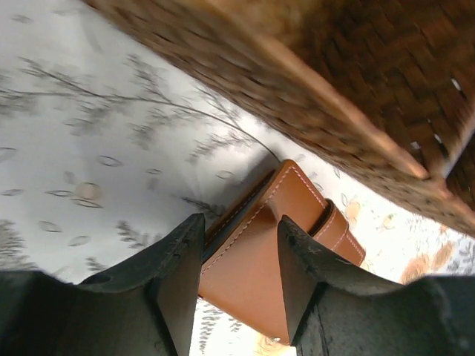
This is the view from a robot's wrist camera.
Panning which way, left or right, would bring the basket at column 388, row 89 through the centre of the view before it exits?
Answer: right
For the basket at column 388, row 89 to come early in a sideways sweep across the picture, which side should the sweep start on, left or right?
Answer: right
